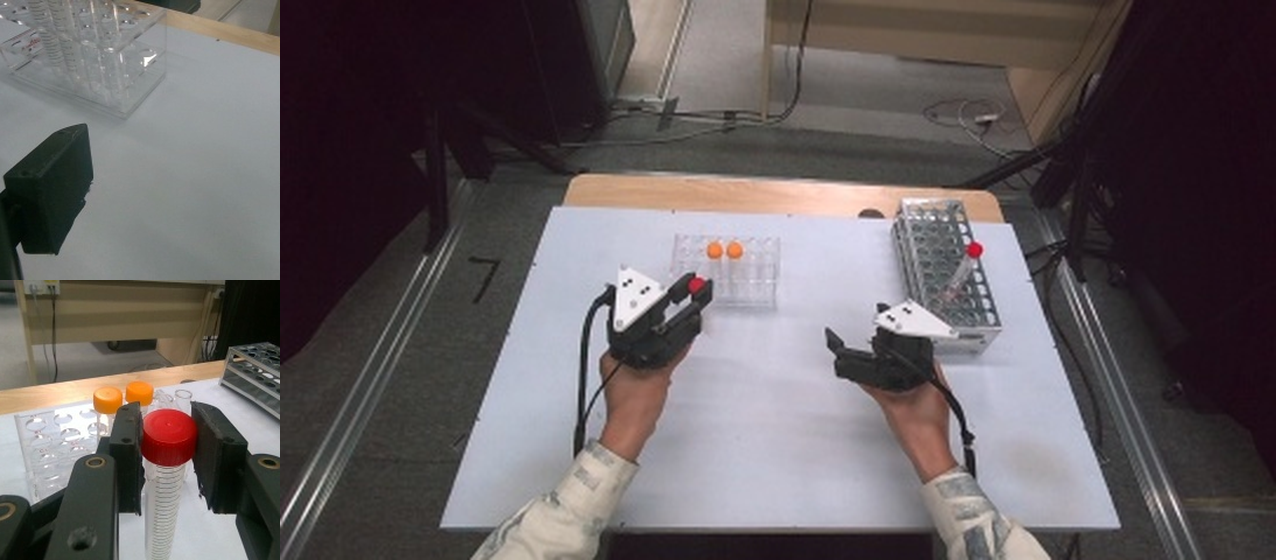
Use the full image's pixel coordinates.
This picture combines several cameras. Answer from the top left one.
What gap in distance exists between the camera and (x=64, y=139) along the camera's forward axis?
8.8 centimetres

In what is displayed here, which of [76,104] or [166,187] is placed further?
[76,104]

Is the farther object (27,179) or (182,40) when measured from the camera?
(182,40)

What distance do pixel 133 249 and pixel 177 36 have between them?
284 mm

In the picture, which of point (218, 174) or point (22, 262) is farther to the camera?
point (218, 174)

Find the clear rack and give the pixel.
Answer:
(82, 48)

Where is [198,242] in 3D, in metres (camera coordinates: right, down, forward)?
(0.039, 0.067, 0.162)

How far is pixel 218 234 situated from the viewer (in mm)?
164

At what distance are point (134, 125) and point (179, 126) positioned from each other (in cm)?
4.1

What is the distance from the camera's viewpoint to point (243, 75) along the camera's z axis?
0.917 feet

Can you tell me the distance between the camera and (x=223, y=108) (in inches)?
9.70

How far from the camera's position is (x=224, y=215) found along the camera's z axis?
0.173 m

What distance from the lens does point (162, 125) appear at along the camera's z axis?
23.5 cm

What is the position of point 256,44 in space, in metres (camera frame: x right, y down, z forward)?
(0.176, -0.144, 0.364)

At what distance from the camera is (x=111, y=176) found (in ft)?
0.659

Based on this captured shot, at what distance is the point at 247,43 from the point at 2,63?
331mm

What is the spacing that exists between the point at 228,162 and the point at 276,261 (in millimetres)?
79

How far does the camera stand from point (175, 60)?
0.306m
